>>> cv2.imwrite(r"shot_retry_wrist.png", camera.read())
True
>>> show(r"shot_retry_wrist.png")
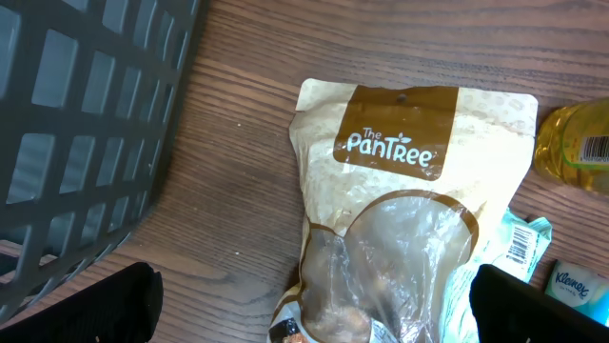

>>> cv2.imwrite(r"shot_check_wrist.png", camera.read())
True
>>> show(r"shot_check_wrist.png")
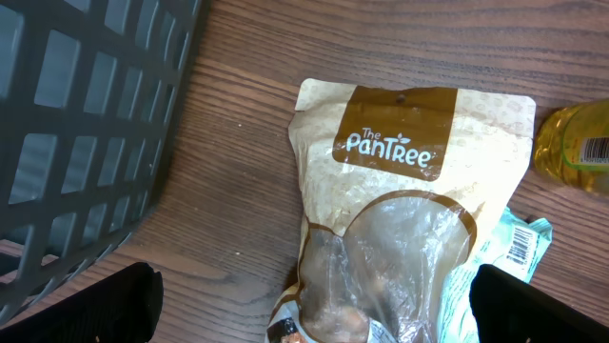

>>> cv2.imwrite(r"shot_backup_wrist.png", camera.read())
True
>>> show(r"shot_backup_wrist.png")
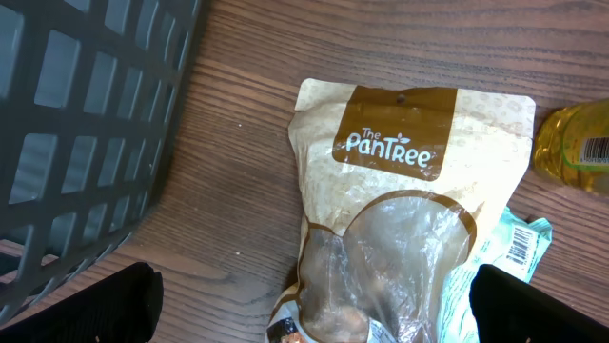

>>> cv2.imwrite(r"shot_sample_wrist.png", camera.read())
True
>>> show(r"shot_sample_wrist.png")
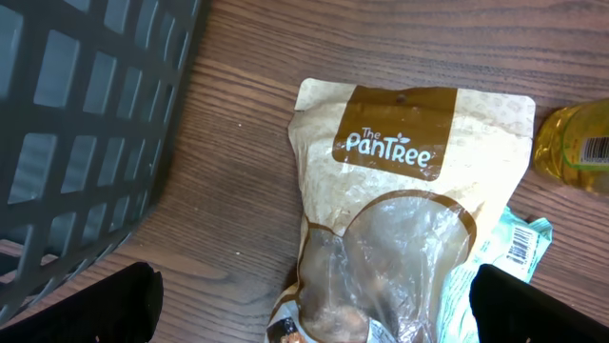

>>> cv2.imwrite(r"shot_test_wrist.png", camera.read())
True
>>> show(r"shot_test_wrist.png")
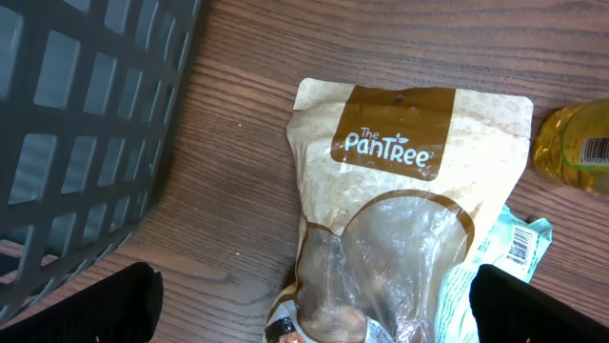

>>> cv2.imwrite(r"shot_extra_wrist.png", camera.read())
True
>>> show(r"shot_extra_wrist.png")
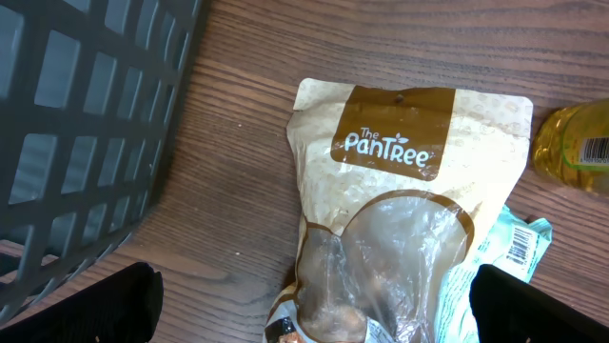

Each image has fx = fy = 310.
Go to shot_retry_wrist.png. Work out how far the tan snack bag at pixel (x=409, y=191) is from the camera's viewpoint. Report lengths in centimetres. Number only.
19.7
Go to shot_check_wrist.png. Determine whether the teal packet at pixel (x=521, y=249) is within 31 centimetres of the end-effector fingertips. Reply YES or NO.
YES
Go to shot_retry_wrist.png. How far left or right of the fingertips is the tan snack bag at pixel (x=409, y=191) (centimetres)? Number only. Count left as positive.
-6.7
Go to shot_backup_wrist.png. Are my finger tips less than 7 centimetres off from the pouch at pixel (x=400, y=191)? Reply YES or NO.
NO
